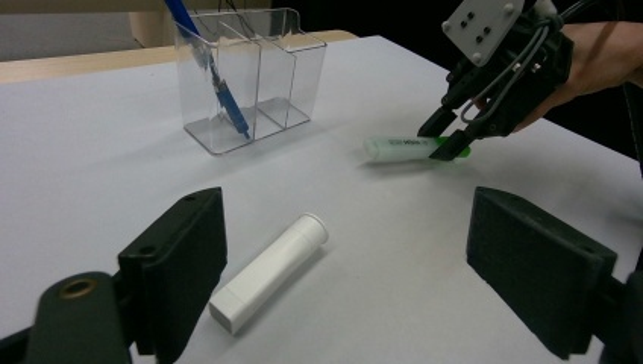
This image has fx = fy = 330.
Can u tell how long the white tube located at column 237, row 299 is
about 9.0cm

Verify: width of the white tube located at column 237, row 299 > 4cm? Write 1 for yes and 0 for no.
0

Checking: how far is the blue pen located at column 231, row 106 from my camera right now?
about 27.6cm

